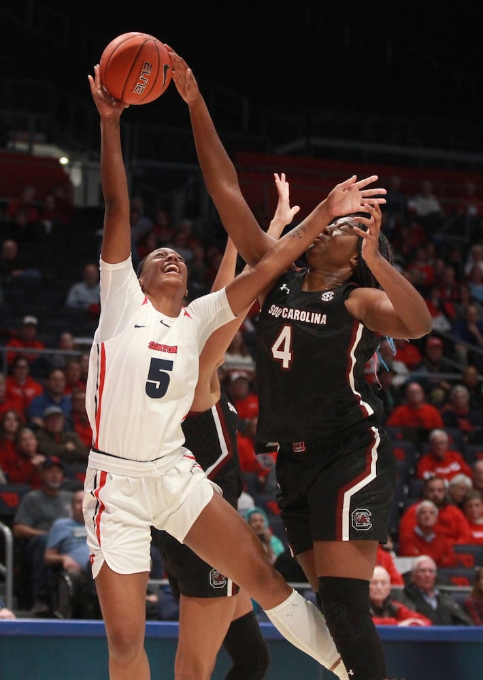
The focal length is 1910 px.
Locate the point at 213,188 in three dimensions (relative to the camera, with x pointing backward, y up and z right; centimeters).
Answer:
(-830, 66, -12)

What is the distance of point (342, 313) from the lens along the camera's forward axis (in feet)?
25.5

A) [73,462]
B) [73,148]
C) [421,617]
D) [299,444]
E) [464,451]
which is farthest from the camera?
[73,148]

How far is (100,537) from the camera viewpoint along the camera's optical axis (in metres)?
7.50

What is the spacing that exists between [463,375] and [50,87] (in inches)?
529

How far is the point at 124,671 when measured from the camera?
7328mm

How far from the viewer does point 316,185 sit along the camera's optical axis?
33.2 m

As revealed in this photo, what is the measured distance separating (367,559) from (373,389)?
1252 mm

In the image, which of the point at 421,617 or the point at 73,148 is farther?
the point at 73,148

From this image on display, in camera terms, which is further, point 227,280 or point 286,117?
point 286,117

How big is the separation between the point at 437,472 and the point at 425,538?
2.81m

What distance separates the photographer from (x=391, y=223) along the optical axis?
1238 inches

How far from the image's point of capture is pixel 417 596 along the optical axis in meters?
14.8

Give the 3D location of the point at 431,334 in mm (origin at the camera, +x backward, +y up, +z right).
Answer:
(-26672, 71, 2657)

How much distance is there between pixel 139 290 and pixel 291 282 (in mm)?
716

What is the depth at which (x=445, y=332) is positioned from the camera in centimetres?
2625

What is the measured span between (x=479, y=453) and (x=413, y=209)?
11.3 m

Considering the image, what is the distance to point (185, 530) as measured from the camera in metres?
7.62

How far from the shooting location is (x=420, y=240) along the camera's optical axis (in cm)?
3112

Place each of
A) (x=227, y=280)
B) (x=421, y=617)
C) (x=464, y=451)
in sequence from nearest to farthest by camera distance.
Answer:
1. (x=227, y=280)
2. (x=421, y=617)
3. (x=464, y=451)

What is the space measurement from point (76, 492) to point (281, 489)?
7842 millimetres

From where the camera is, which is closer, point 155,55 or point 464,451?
point 155,55

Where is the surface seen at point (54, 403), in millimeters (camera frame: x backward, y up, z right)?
(-18969, -632, -1856)
